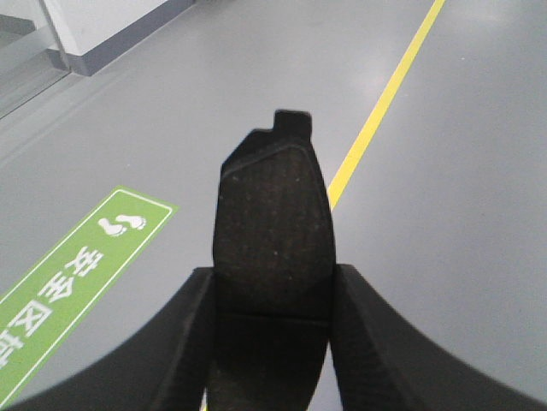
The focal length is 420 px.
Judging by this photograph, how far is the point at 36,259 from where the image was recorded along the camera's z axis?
1.318m

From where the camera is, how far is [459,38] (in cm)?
228.8

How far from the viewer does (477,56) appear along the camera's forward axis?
2130mm

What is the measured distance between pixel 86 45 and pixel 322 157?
140.1cm

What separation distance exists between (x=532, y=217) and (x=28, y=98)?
223.7cm

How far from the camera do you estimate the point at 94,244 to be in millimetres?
1335

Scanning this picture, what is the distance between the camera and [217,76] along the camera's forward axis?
212.3 centimetres

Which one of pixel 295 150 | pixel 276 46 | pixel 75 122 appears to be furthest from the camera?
pixel 276 46

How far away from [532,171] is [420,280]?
2.181 ft

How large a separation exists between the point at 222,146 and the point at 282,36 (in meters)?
1.031

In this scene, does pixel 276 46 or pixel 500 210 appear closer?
pixel 500 210

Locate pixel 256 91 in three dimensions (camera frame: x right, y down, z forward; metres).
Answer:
(-0.083, -0.477, 1.997)

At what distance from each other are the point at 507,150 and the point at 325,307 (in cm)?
173.4

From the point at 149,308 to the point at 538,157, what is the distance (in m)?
1.458

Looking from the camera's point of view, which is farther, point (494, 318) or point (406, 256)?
point (406, 256)

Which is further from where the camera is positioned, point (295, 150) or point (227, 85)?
point (227, 85)

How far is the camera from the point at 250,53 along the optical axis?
2.284 metres

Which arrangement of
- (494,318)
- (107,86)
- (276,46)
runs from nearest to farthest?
(494,318), (107,86), (276,46)

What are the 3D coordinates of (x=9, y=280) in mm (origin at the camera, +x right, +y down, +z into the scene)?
(-791, 266, 1263)

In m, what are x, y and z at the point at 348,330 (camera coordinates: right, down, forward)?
(0.018, 0.034, 0.102)

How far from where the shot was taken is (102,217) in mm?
1424

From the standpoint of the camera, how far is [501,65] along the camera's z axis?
6.740 feet

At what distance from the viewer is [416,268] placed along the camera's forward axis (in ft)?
4.148
